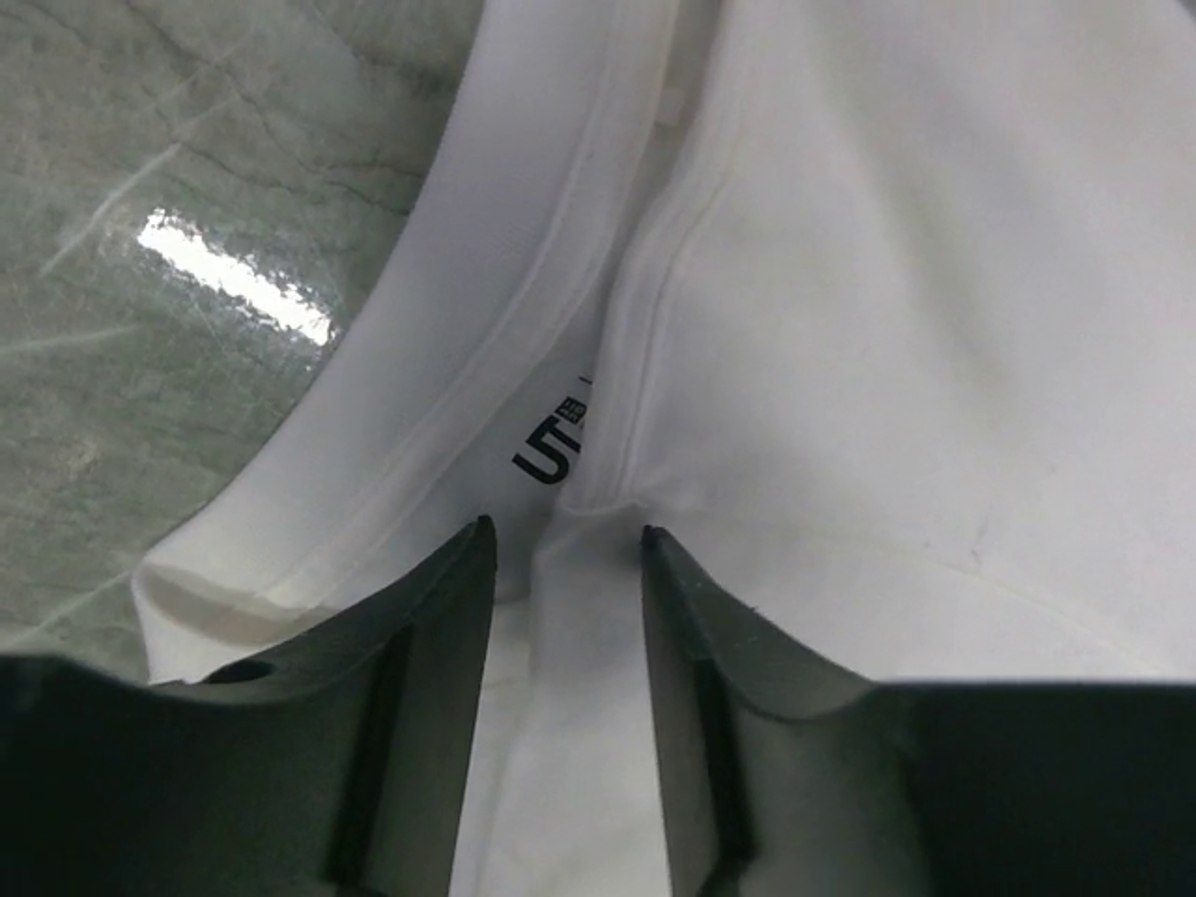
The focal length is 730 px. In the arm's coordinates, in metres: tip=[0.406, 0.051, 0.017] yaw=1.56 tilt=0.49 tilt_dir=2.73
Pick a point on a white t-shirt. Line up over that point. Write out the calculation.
White t-shirt: at (894, 374)
Spot straight below the gripper: (566, 540)
Offset right in the picture ≈ 0.066 m
Offset up in the picture ≈ 0.032 m
Picture right, in the arm's axes = (cos(yaw), sin(yaw)) = (cos(1.56), sin(1.56)) = (0.011, 1.000)
Picture up, in the arm's axes = (-sin(yaw), cos(yaw)) = (-1.000, 0.011)
Move = offset right × picture right + offset up × picture up = 0.066 × (0.011, 1.000) + 0.032 × (-1.000, 0.011) = (-0.031, 0.066) m
Goal = tip + move = (0.406, 0.051) + (-0.031, 0.066) = (0.375, 0.117) m
Length of the move = √((-0.031)² + 0.066²) = 0.073 m
Lined up before the move (within 0.02 m)? 0.073 ≥ 0.02, so no
